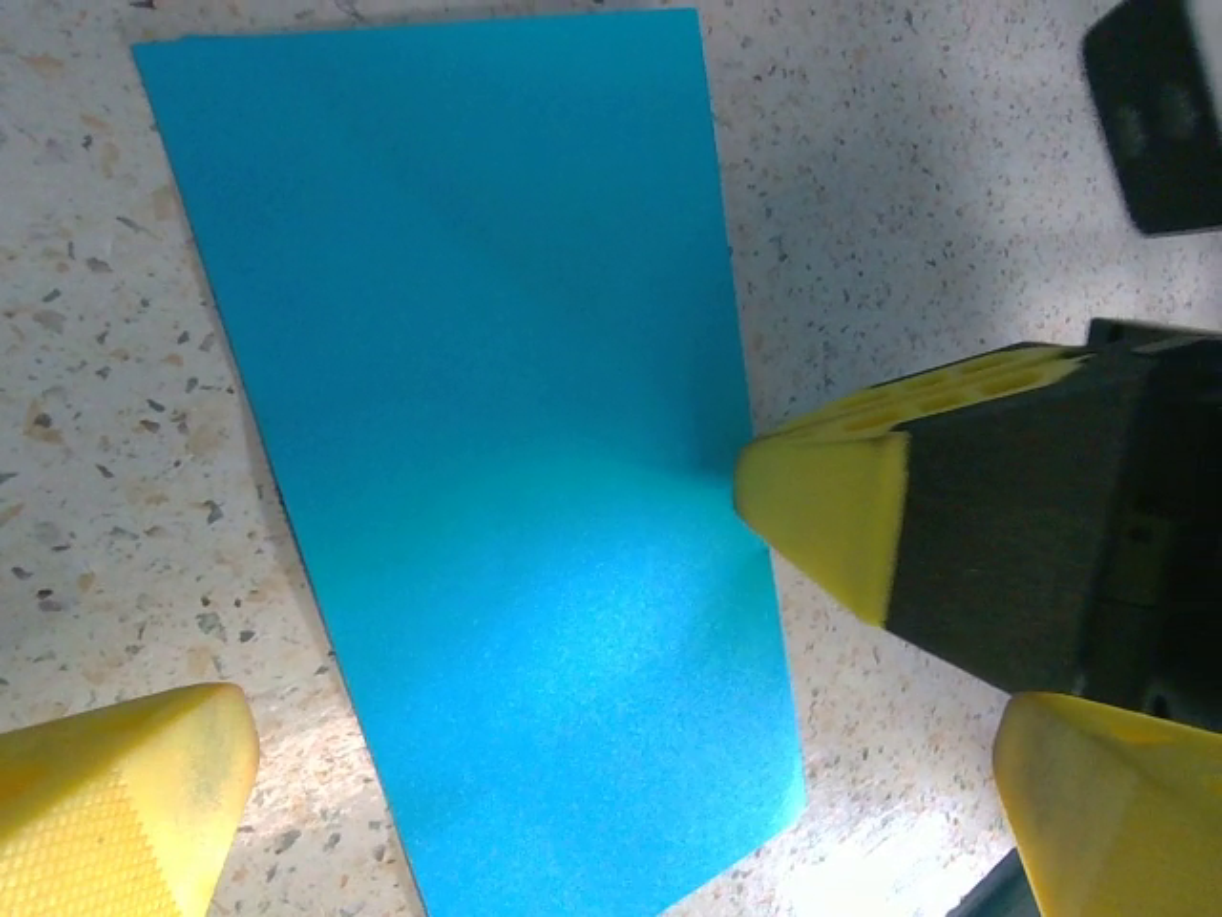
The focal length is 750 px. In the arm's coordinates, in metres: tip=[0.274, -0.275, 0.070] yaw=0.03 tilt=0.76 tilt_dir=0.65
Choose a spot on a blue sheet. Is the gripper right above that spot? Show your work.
Blue sheet: at (461, 230)
Spot straight below the gripper: (435, 624)
Offset right in the image ≈ 0.005 m
Offset up in the image ≈ 0.073 m
Image right, in the arm's axes = (cos(yaw), sin(yaw)) = (cos(0.03), sin(0.03)) = (1.000, 0.030)
Image up, in the arm's axes = (-sin(yaw), cos(yaw)) = (-0.030, 1.000)
Move = offset right × image right + offset up × image up = 0.005 × (1.000, 0.030) + 0.073 × (-0.030, 1.000) = (0.003, 0.073) m
New position = tip + move = (0.274, -0.275) + (0.003, 0.073) = (0.277, -0.202) m
Distance to move = √(0.003² + 0.073²) = 0.073 m
Lined up (within 0.02 m)? 0.073 ≥ 0.02, so no
